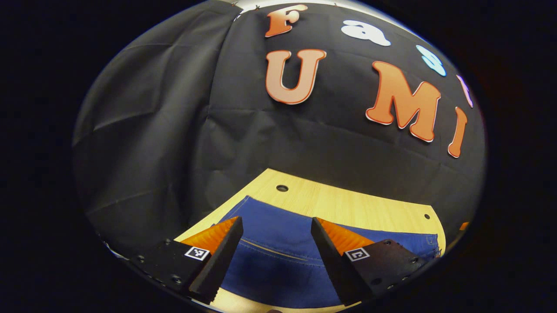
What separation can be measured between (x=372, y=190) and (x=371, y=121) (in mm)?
423

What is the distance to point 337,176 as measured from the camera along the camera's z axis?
26.73 inches

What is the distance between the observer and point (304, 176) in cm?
74.4

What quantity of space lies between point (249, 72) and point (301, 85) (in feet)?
0.91

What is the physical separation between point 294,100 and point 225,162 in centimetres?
58.9

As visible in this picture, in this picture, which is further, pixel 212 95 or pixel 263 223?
pixel 212 95

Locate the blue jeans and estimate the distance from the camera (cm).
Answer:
(279,243), 32.9 cm

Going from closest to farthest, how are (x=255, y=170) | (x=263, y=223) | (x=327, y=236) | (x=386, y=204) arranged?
(x=327, y=236) < (x=263, y=223) < (x=386, y=204) < (x=255, y=170)

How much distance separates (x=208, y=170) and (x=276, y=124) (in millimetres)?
554

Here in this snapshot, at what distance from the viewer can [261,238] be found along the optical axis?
1.105 feet

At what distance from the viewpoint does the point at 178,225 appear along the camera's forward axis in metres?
0.67

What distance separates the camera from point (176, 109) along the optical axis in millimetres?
483

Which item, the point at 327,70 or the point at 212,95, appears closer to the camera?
the point at 327,70

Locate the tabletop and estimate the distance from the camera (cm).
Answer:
[343,204], 55.2 cm

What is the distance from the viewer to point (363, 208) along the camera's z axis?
52.8 cm

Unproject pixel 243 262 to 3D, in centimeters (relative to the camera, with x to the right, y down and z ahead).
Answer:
(-9.0, 28.7, 24.5)

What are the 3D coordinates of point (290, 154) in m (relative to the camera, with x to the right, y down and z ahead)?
(0.058, -0.033, 0.709)

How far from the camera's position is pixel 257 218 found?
0.42 meters

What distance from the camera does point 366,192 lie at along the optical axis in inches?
25.81
